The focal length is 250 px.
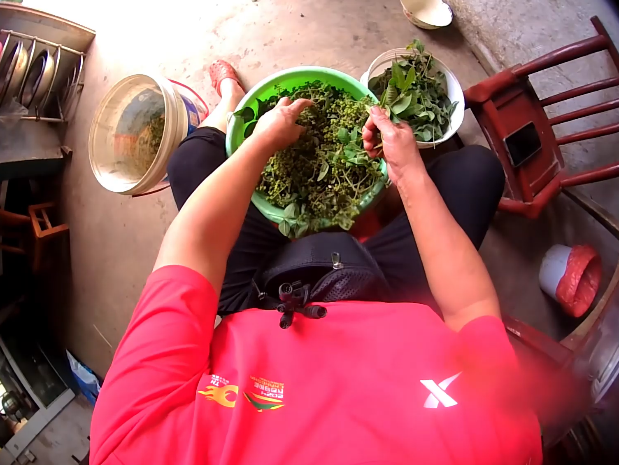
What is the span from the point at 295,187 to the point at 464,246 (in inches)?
13.72

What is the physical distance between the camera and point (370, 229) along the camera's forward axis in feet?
2.133

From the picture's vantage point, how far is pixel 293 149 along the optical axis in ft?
1.623

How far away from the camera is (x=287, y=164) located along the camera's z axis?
493 mm

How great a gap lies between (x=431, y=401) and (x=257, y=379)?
0.481ft

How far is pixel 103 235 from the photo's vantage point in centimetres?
85.9

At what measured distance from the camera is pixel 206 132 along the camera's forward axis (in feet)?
1.506

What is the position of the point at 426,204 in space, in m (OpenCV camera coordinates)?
(0.164, -0.040, 0.325)

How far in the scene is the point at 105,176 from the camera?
50.9 cm

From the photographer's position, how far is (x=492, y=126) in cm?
46.5

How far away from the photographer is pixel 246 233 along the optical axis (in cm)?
46.8

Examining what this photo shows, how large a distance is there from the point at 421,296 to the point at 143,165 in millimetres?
853

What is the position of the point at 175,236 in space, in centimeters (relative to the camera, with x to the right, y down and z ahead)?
(-14.4, 0.4, 24.4)

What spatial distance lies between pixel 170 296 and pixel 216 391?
0.090 m

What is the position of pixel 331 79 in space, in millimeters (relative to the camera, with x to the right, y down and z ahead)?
(50, -321, 462)

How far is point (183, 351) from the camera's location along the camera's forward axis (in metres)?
0.165
